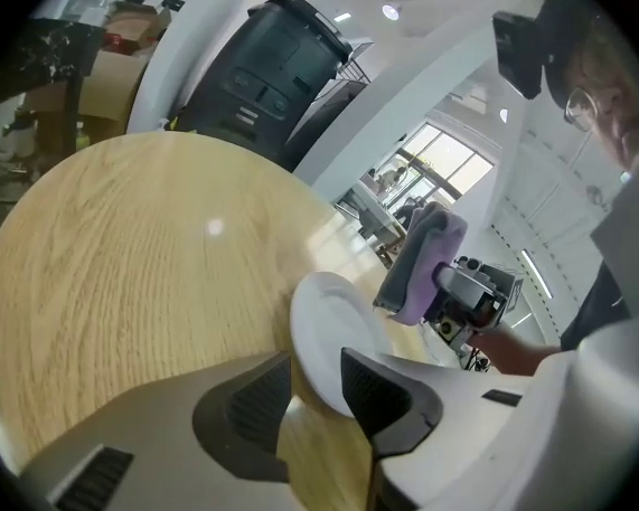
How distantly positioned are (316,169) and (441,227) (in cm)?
73.1

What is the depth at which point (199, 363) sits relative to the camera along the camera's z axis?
3.57 inches

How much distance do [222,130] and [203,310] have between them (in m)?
0.952

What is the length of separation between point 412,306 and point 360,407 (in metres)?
0.123

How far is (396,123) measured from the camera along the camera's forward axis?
628mm

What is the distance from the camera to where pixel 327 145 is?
70.6 cm

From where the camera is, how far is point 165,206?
13.5 centimetres

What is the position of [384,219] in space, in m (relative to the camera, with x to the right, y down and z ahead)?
(0.281, -0.157, 0.701)

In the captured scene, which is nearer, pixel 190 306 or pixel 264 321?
pixel 190 306

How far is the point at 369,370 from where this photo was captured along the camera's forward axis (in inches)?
2.61

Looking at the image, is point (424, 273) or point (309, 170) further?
point (309, 170)

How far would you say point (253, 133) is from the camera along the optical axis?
753 mm

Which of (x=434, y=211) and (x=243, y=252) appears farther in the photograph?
(x=243, y=252)

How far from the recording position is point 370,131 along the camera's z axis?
639 mm

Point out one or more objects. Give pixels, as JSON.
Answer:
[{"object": "plate", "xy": [323, 324]}, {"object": "dark cabinet", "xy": [285, 67]}]

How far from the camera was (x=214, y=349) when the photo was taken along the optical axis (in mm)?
101

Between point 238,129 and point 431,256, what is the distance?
991 mm

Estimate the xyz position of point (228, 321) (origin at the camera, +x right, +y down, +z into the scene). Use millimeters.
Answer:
(-74, 53, 121)
